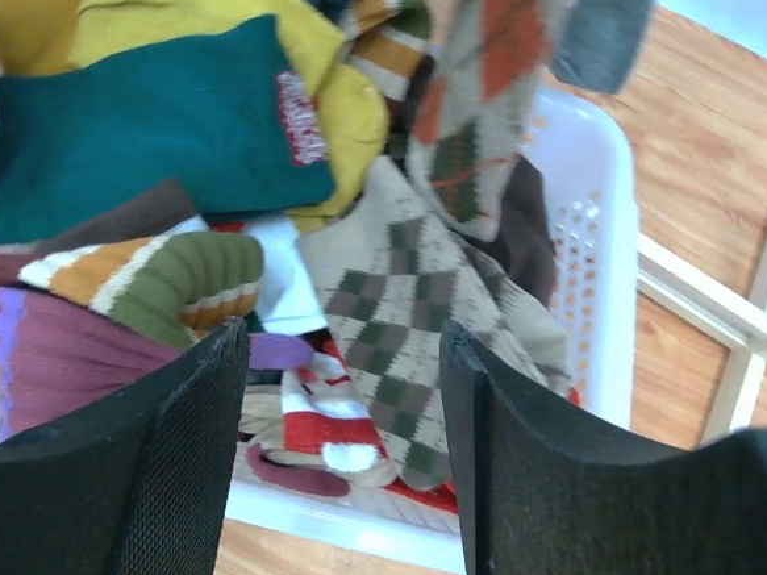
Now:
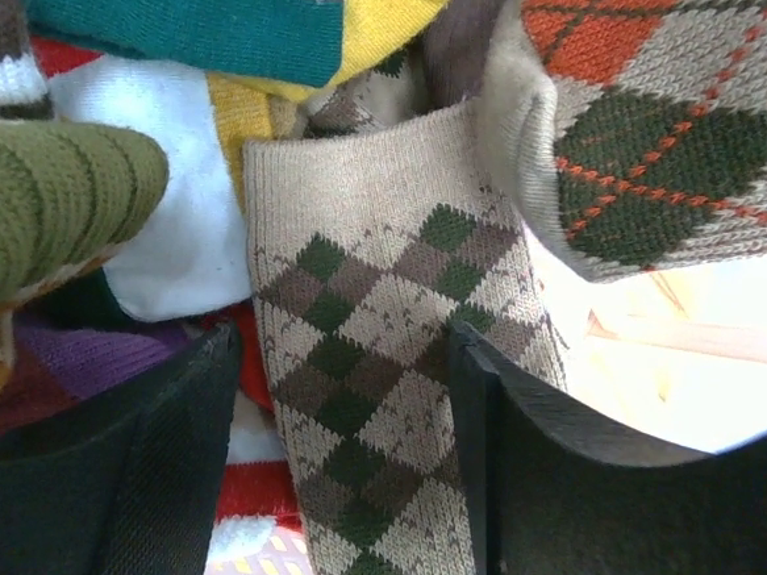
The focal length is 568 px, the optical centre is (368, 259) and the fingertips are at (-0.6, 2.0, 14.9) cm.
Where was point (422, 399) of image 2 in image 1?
[424, 343]
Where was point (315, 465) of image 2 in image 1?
[371, 397]
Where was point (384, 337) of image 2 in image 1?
[397, 314]
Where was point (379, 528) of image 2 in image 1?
[413, 426]
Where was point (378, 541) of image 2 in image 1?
[415, 434]
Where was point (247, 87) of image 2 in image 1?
[308, 217]
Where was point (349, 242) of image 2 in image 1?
[368, 267]
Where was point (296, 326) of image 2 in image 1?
[348, 322]
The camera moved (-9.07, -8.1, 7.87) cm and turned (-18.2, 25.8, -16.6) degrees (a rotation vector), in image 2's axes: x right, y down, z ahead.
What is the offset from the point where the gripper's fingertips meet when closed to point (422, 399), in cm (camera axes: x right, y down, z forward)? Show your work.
Same point in image 1: (424, 343)
Lens distortion: small
Without the rotation = (424, 343) rotated by (18.2, -25.8, 16.6) degrees = (160, 134)
Disparity in y = 134 - 399 = -265 px
Pixels from centre = 134 - 259 = -125 px
Depth = (focal length · move down - pixels from centre · move ahead) / disparity = (568 · (-8.1) - (-125) · 7.87) / (-265) = (-4600.8 - (-983.75)) / (-265) = -3617.05 / (-265) = 13.6 cm
Right of the camera = (x - centre x) · depth / focal length = (422 - 368) · 13.6 / 568 = 1.3 cm
Down from the camera = (y - centre y) · depth / focal length = (399 - 259) · 13.6 / 568 = 3.4 cm
From the fingertips = (right, down, depth) - fingertips = (1.3, 3.4, 13.6) - (-0.6, 2.0, 14.9) = (1.9, 1.4, -1.3) cm
Would the fingertips close on that exact spot? yes
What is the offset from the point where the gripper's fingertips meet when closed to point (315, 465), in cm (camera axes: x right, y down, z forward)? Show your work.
Same point in image 1: (371, 397)
Lens distortion: small
Without the rotation = (371, 397) rotated by (18.2, -25.8, 16.6) degrees = (84, 173)
Disparity in y = 173 - 465 = -292 px
Pixels from centre = 173 - 259 = -86 px
Depth = (focal length · move down - pixels from centre · move ahead) / disparity = (568 · (-8.1) - (-86) · 7.87) / (-292) = (-4600.8 - (-676.82)) / (-292) = -3923.98 / (-292) = 13.4 cm
Right of the camera = (x - centre x) · depth / focal length = (315 - 368) · 13.4 / 568 = -1.3 cm
Down from the camera = (y - centre y) · depth / focal length = (465 - 259) · 13.4 / 568 = 4.9 cm
From the fingertips = (right, down, depth) - fingertips = (-1.3, 4.9, 13.4) - (-0.6, 2.0, 14.9) = (-0.7, 2.9, -1.5) cm
Would the fingertips close on that exact spot? maybe
